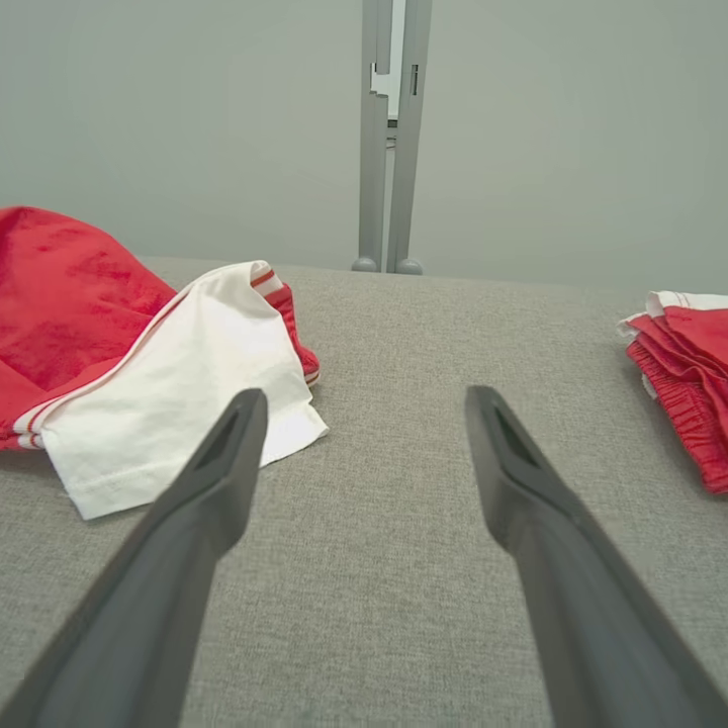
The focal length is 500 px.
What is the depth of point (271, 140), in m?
0.695
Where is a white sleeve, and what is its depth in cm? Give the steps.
Pixel: (176, 404)
Edges: (20, 438), (294, 349)
Size in the image = sqrt((294 - 20)**2 + (438 - 349)**2) = 288 px
Physical size ~ 13.5 cm
Depth = focal length * physical size / size in the image = 500 * 13.5 / 288 = 23.4 cm
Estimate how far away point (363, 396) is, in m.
0.297
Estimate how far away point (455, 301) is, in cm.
41.2
